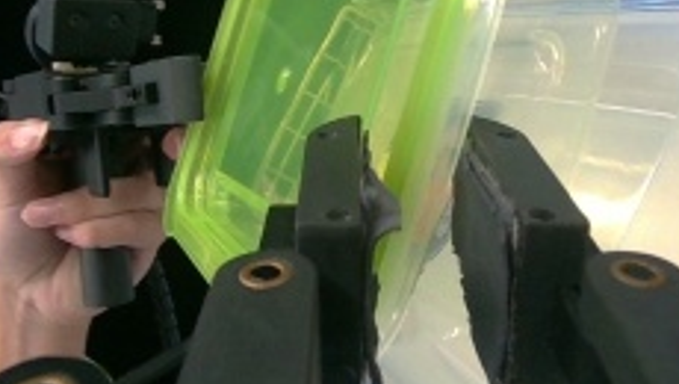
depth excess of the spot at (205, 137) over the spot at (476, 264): 15.1 centimetres
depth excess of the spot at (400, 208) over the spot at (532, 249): 2.1 centimetres
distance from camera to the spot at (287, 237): 9.2 centimetres
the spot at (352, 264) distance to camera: 8.0 centimetres
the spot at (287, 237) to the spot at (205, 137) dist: 15.7 centimetres
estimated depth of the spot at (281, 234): 9.3 centimetres
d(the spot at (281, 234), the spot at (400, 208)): 1.8 centimetres
